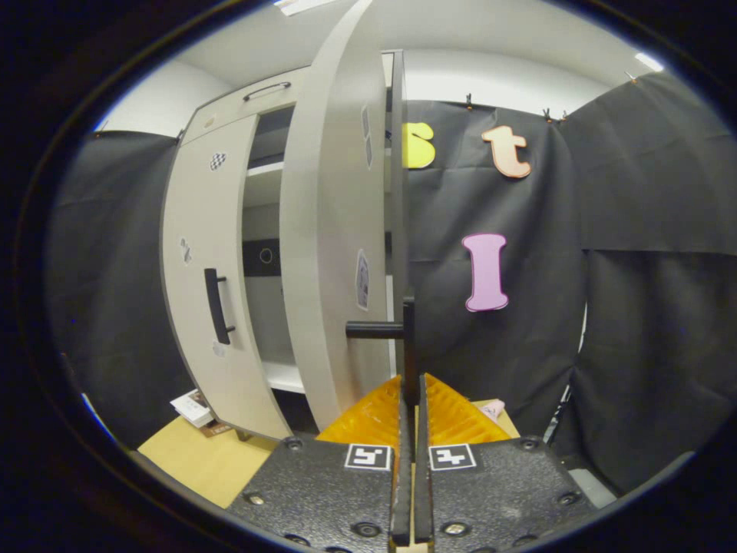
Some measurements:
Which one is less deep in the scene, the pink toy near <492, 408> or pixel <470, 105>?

The pink toy near <492, 408>.

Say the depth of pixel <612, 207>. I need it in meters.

Around 0.511 meters.

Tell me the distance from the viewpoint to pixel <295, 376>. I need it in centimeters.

Around 52.8 centimeters.

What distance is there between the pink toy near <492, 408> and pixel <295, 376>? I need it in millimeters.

Around 595 millimeters.

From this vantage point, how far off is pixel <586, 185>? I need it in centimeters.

Around 62.4 centimeters.

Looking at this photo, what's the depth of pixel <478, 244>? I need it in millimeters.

Around 802 millimeters.

